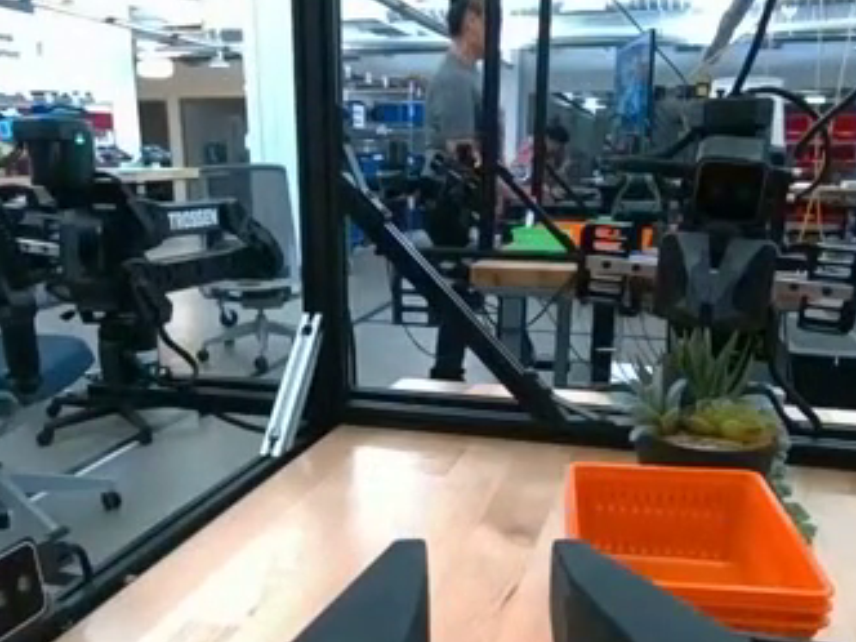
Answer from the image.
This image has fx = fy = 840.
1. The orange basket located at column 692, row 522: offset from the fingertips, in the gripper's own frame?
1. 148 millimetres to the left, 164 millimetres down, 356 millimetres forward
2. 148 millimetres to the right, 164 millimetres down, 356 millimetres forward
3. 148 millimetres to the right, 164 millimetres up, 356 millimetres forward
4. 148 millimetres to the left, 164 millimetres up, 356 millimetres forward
2
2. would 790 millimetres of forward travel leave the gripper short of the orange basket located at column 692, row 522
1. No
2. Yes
1
